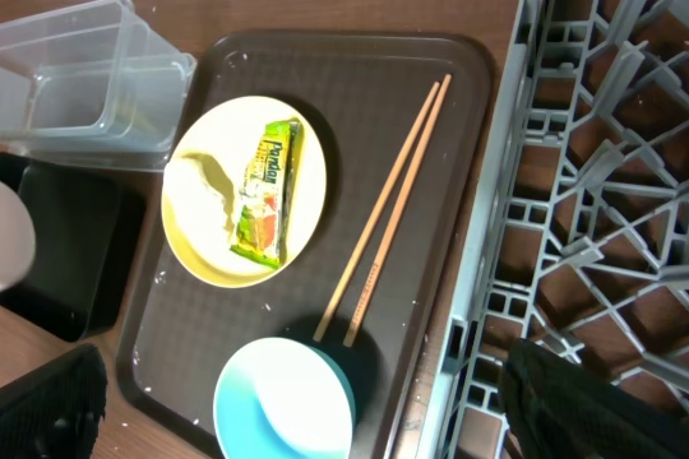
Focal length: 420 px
For alignment with the light-blue bowl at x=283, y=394, the direction of travel is left.
Projected onto the approach axis, the distance from the fingertips to the yellow plate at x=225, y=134 comes to 14.0 inches.
The off-center distance of the yellow plate from the gripper centerline is 3.0 inches to the left.
